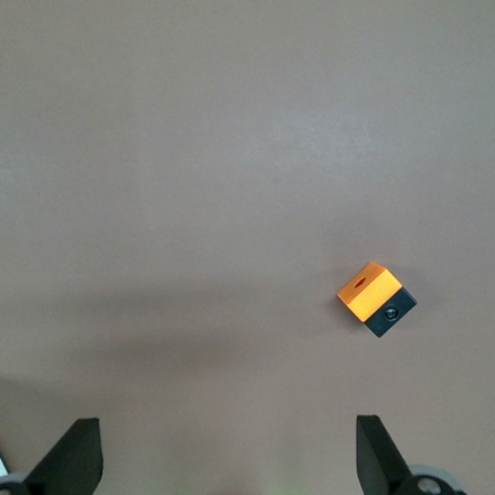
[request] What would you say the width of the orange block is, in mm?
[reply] approx. 71 mm
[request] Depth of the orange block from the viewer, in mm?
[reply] approx. 576 mm
